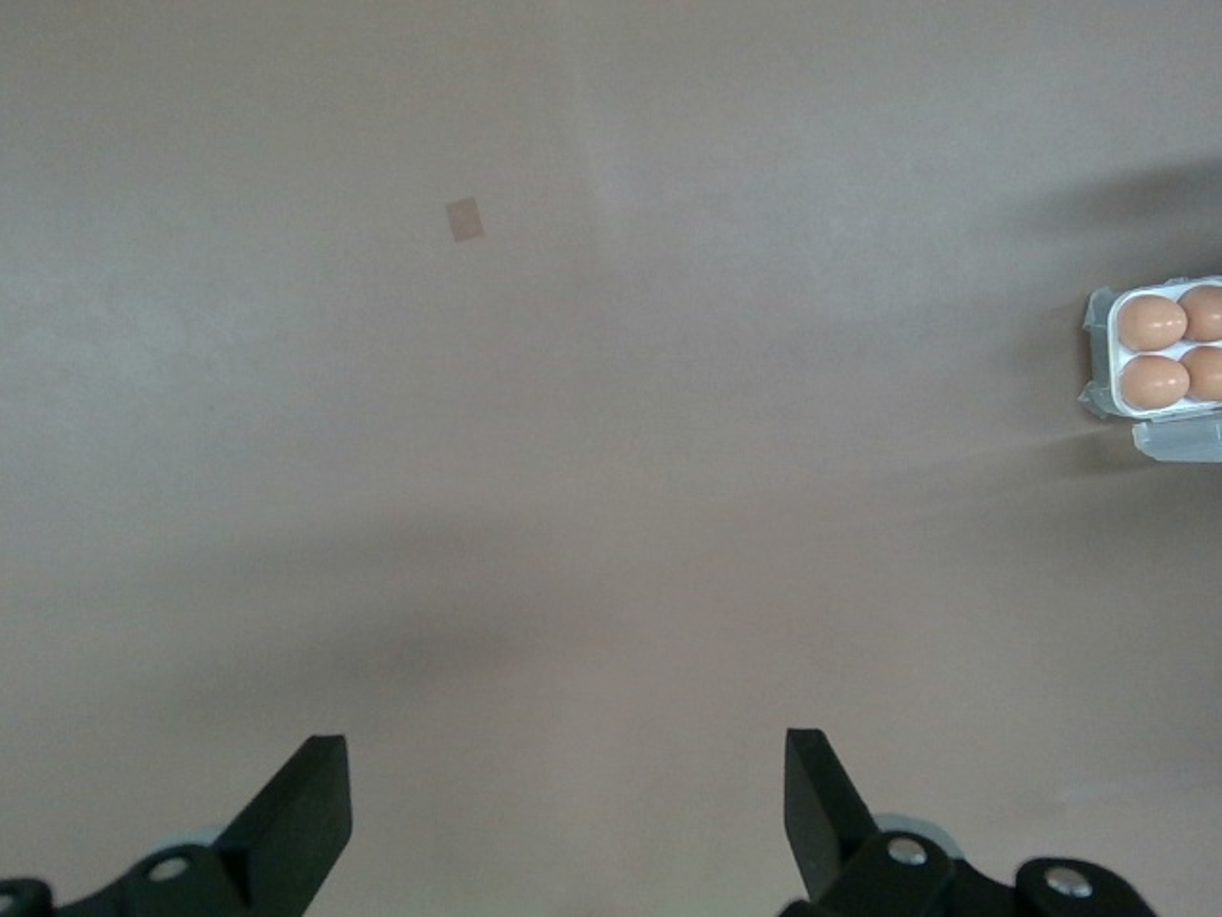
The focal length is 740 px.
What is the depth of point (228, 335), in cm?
57.2
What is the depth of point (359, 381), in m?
0.580
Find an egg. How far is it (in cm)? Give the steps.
Position in the image: (1152, 323)
Edges: (1152, 295), (1152, 350)
Size in pixels = 350 − 295 = 55 px
Real size ≈ 4.1 cm
Distance from the camera = focal length × real size / size in pixels = 740 × 4.1 / 55 = 55.2 cm
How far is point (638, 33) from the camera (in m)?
0.544
